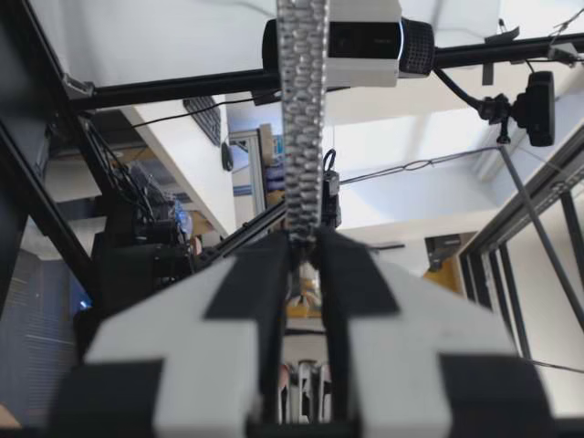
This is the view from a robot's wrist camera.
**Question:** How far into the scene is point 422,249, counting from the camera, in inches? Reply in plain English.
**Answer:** The range from the camera to point 422,249 is 173.6 in.

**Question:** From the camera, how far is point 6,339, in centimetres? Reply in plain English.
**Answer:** Point 6,339 has a depth from the camera of 157.1 cm.

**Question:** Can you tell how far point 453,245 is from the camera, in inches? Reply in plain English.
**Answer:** Measured from the camera, point 453,245 is 175.2 in away.

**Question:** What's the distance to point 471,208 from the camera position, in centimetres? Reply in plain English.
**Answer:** From where the picture was taken, point 471,208 is about 390.5 cm away.

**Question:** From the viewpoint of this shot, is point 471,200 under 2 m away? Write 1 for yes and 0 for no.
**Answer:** 0

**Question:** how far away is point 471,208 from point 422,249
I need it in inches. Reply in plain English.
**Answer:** As the crow flies, point 422,249 to point 471,208 is 25.0 in.

